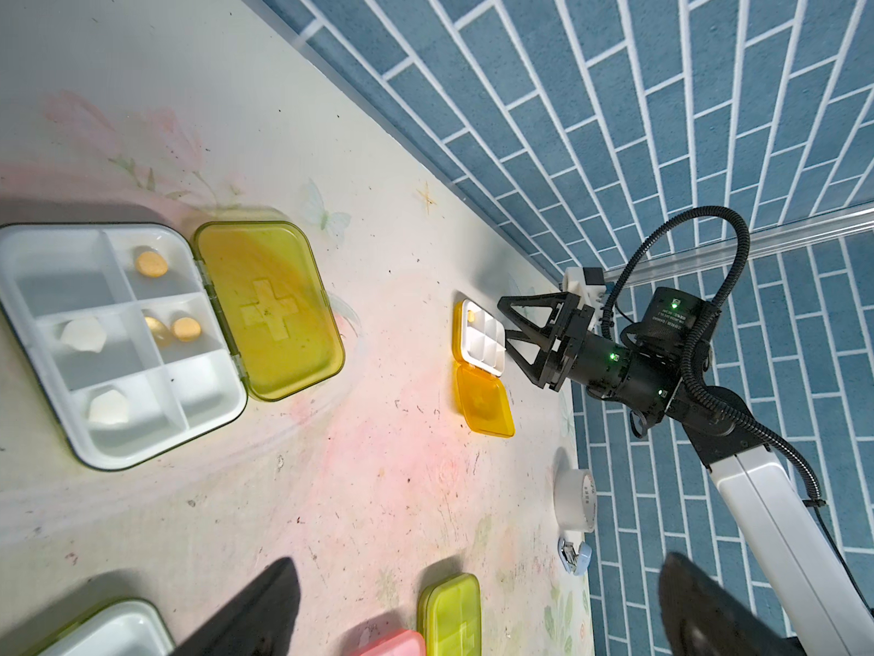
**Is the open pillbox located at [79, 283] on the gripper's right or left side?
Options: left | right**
left

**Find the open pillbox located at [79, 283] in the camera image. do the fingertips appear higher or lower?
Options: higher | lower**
lower

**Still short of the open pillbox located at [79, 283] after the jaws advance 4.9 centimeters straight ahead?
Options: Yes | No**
Yes

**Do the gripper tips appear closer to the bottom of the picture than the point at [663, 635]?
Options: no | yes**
no

